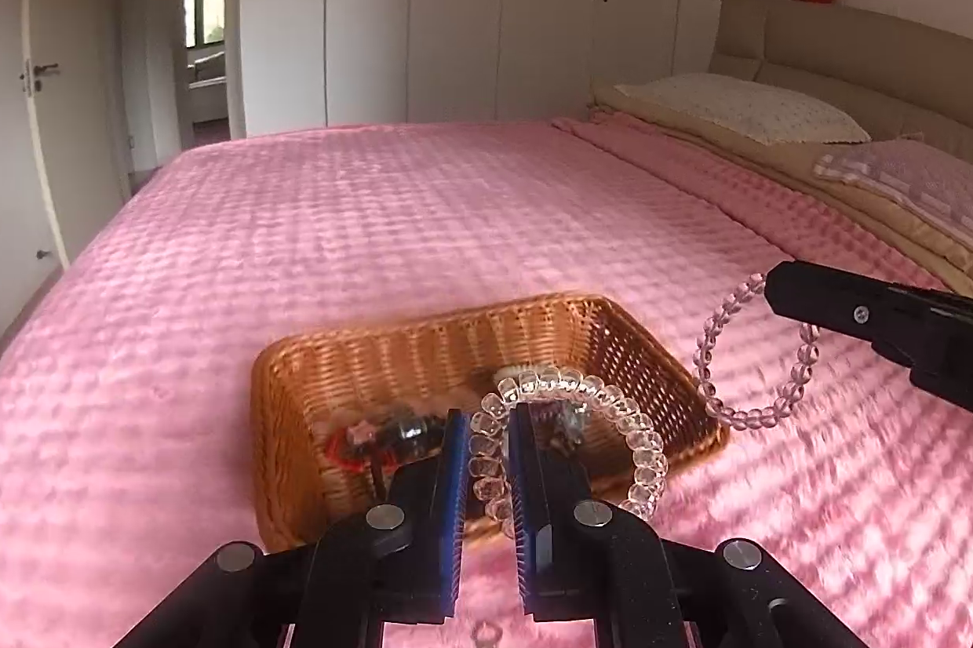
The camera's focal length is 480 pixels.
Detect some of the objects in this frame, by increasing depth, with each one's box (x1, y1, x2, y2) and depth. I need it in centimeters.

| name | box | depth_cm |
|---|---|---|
| brown wicker basket | [251, 293, 725, 551] | 33.8 |
| white pillow | [615, 73, 871, 146] | 98.7 |

